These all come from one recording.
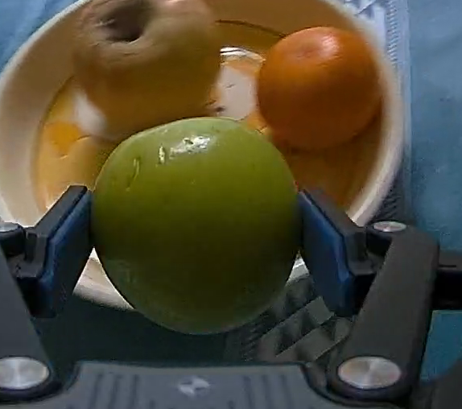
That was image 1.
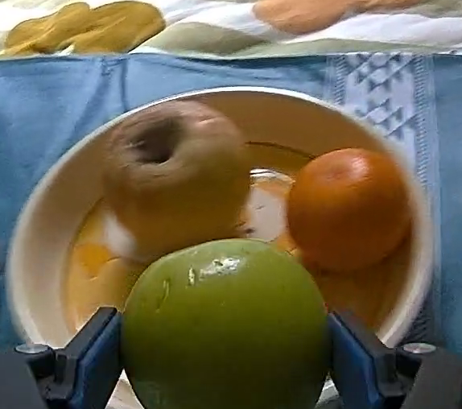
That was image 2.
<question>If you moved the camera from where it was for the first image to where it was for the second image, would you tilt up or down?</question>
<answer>up</answer>
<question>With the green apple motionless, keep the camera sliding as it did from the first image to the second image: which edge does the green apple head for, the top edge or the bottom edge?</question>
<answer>the bottom edge</answer>
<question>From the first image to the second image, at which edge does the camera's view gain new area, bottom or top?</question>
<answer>top</answer>
